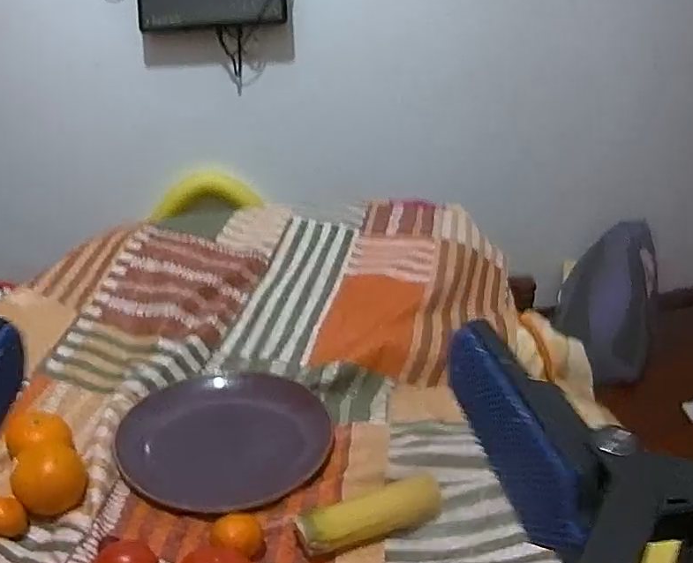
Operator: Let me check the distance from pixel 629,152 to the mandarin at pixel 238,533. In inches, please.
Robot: 64.7 in.
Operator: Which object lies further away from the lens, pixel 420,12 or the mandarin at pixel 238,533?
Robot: Pixel 420,12.
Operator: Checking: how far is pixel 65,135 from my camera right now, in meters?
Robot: 1.396 m.
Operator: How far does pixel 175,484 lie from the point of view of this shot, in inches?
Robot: 16.4 in.
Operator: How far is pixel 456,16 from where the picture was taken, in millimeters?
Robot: 1346 mm.
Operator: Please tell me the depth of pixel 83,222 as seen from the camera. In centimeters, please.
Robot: 150.8 cm.
